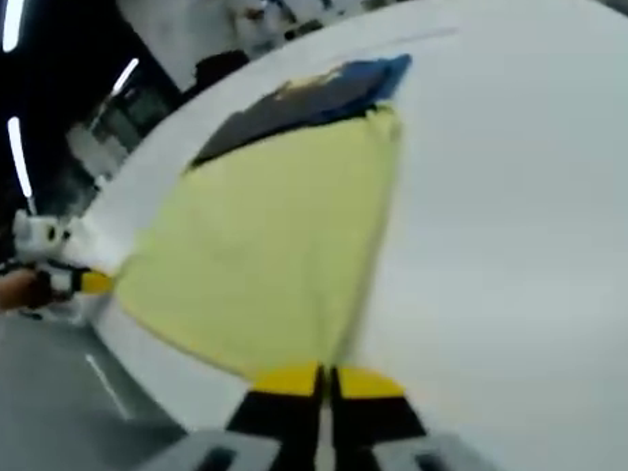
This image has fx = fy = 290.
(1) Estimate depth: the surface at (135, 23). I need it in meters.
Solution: 2.18
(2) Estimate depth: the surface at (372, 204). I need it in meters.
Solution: 0.17
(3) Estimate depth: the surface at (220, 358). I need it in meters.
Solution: 0.15
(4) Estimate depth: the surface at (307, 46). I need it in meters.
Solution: 0.73
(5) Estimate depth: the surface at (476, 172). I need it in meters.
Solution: 0.15
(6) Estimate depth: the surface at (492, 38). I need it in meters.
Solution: 0.25
